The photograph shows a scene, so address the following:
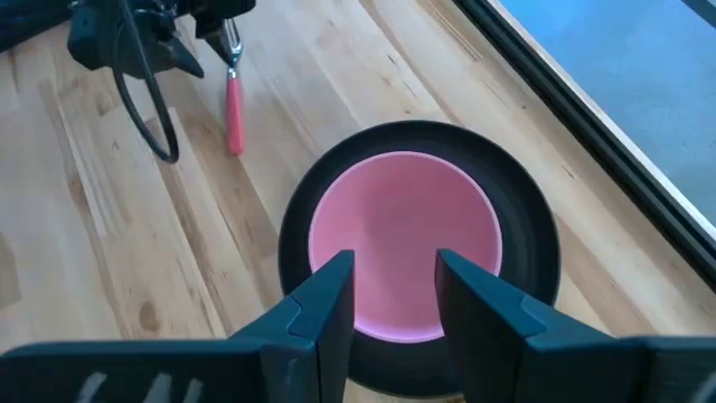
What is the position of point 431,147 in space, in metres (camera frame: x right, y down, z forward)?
(0.069, -0.057, 0.371)

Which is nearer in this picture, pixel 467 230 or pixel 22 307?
pixel 467 230

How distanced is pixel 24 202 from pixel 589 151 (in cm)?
64.5

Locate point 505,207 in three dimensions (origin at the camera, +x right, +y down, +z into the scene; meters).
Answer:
(0.138, 0.005, 0.352)

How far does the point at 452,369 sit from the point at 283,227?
0.669ft

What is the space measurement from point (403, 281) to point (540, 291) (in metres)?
0.12

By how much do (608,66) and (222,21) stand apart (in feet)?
4.99

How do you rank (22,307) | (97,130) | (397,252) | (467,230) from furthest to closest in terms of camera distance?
(97,130), (22,307), (397,252), (467,230)

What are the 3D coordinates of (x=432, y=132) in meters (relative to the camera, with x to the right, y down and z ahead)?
(0.070, -0.071, 0.369)

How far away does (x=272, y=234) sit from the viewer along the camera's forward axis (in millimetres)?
383

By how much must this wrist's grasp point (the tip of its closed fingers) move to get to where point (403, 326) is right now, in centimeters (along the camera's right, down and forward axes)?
(2.5, 9.1, 21.1)

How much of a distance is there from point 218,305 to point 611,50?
65.77 inches

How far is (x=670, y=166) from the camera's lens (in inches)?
48.47

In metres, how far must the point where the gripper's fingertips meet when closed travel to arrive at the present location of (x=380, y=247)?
0.24

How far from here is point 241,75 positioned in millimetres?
453

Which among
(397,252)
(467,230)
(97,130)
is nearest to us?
(467,230)

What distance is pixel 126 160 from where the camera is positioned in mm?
431

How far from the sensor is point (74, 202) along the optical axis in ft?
1.38

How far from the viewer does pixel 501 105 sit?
405mm

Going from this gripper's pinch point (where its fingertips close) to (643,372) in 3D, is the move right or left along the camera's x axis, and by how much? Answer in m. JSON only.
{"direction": "right", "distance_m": 0.018}

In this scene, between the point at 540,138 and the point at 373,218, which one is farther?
the point at 540,138

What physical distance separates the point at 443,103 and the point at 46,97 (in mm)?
515

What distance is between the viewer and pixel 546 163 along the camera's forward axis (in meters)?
0.38

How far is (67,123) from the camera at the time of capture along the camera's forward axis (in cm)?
45.8

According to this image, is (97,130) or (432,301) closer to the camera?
(432,301)

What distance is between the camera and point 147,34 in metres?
0.31

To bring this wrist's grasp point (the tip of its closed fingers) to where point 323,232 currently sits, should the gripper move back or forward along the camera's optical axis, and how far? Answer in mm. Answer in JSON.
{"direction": "forward", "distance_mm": 212}
